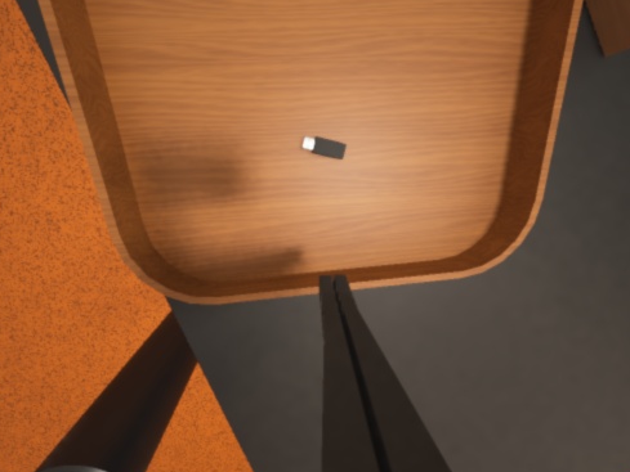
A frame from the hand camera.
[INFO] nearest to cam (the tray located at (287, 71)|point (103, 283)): The tray located at (287, 71).
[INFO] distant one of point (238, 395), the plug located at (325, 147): Point (238, 395).
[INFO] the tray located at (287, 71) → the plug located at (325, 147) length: 5.3cm.
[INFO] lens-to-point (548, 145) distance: 15.5cm.
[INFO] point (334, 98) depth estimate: 15.4cm.
